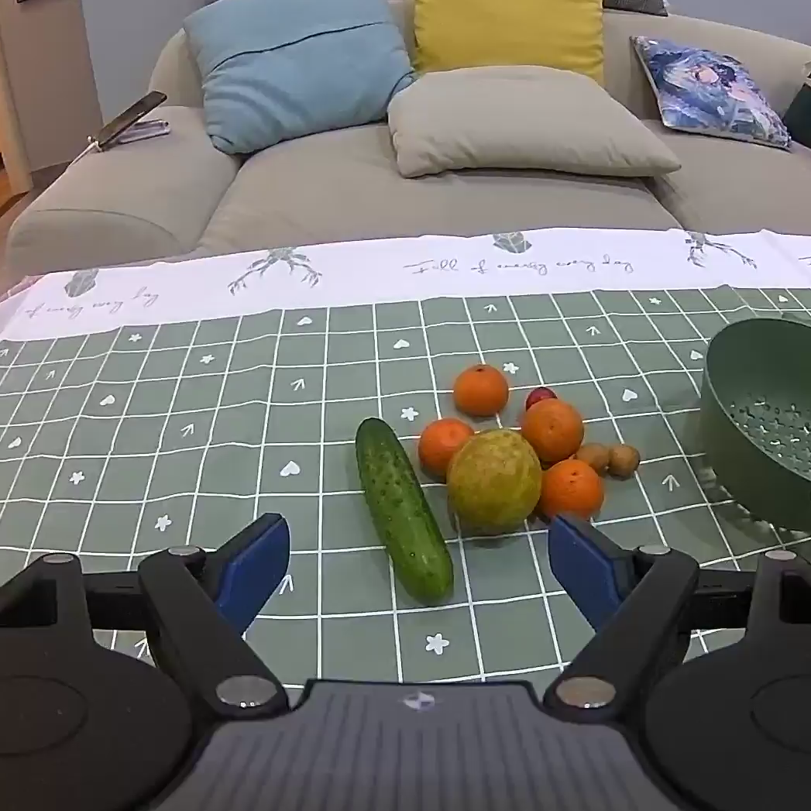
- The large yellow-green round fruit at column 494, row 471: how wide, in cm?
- ~6.1 cm
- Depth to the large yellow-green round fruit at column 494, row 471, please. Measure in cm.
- ~35.4 cm
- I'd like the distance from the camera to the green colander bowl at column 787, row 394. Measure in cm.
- ~45.3 cm
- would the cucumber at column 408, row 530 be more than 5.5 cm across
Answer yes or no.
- no
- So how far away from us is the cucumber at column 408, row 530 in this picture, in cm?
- ~35.0 cm
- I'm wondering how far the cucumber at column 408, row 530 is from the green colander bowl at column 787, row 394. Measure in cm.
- ~36.8 cm
